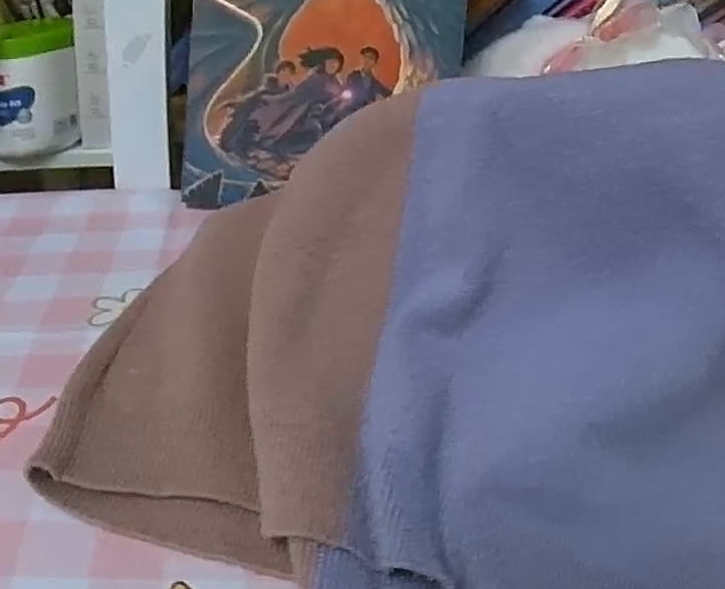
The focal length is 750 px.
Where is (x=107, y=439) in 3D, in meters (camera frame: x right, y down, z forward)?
(-0.094, 0.051, 0.261)

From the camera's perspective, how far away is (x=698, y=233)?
0.230 metres

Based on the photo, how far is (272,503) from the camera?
0.759 ft

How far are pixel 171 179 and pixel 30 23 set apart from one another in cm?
20.9

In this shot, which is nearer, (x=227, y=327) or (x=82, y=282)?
(x=227, y=327)

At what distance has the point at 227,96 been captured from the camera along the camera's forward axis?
442mm

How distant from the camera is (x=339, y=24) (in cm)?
42.3

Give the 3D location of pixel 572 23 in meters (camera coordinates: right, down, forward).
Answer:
(0.130, -0.176, 0.440)

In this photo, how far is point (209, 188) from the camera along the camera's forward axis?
1.503 feet

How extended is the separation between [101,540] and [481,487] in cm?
13.1

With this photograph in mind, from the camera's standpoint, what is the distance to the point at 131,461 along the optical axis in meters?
0.254

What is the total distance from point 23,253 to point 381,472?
10.79 inches

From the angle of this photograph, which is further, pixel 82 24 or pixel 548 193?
pixel 82 24

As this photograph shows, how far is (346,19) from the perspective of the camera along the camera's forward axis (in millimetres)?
422

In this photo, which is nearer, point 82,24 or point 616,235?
point 616,235

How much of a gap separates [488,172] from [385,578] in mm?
139

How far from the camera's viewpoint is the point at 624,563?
23.2cm
